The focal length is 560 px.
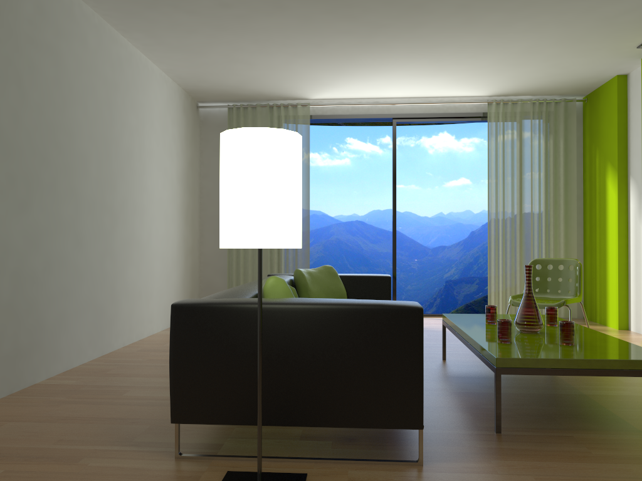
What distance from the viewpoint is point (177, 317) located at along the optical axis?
2222mm

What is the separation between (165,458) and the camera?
2238 millimetres

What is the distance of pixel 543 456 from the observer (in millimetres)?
2258

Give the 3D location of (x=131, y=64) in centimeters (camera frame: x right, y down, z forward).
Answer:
(-167, -154, 488)

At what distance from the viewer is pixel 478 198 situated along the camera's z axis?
41.2 feet

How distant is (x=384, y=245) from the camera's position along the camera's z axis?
1296 cm

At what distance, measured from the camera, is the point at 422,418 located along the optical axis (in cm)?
215

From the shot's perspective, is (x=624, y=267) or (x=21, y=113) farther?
(x=624, y=267)

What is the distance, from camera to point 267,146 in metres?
1.82

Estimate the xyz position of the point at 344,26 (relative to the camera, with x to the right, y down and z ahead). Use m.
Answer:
(0.19, -1.73, 4.49)

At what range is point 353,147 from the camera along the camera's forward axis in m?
13.0

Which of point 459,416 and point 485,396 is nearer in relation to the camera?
point 459,416

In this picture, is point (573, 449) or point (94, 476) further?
point (573, 449)

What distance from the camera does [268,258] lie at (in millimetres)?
6729

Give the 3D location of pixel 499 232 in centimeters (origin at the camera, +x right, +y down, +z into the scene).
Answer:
(212, -9, 658)

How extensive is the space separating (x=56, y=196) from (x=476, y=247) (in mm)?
10344

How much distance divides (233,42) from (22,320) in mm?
2873

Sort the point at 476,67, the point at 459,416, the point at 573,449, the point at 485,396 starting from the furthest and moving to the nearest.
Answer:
the point at 476,67
the point at 485,396
the point at 459,416
the point at 573,449

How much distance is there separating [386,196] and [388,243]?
1.10 metres

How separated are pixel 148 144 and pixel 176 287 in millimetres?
1638

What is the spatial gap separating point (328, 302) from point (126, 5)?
311 centimetres

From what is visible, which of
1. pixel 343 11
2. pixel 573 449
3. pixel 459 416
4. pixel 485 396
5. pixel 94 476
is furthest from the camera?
pixel 343 11

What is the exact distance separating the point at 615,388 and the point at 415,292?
31.3 ft
